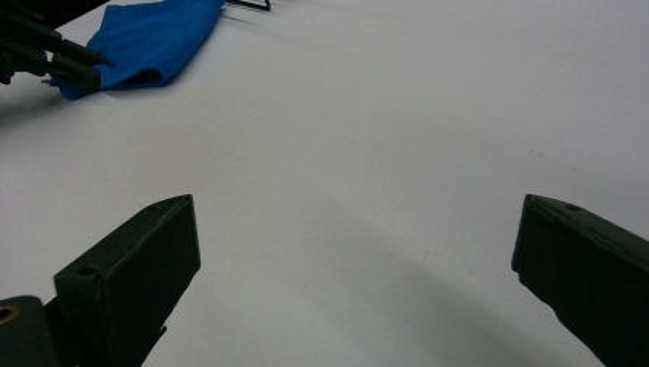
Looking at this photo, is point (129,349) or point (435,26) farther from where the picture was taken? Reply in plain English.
Farther: point (435,26)
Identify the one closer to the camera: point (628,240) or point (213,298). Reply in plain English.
Point (628,240) is nearer.
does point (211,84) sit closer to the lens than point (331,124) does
no
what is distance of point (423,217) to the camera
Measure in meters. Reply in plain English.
Roughly 0.160 m.
